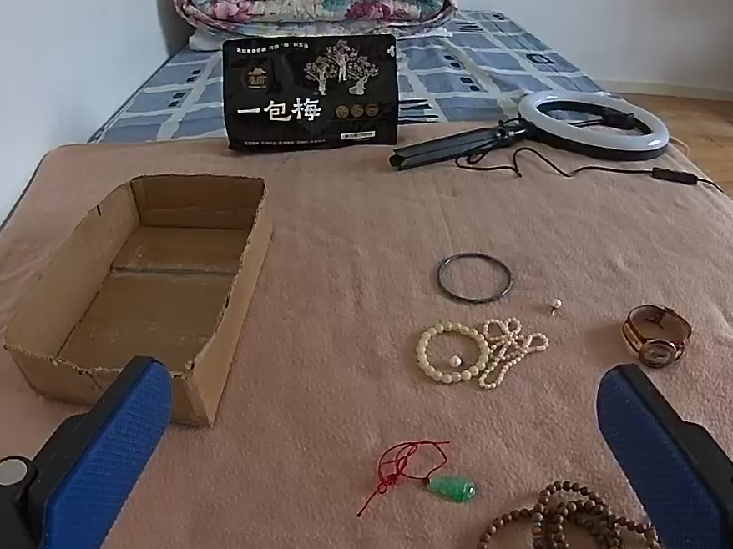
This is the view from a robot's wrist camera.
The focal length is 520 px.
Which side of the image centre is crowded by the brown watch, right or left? right
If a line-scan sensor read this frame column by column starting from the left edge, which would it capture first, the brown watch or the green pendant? the green pendant
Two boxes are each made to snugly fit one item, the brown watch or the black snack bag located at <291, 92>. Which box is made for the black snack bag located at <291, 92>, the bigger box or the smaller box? the bigger box
